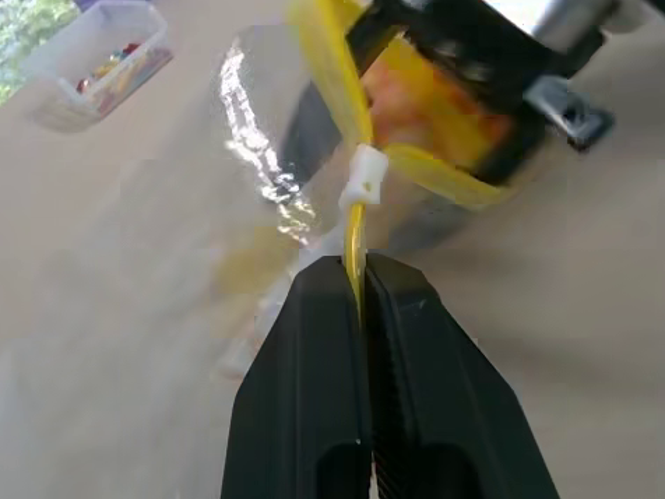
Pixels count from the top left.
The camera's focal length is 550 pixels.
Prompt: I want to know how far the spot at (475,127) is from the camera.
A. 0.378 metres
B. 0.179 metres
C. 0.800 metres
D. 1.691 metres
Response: B.

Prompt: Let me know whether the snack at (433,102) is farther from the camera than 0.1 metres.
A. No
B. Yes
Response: B.

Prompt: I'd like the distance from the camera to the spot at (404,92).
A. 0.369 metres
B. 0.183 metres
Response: B.

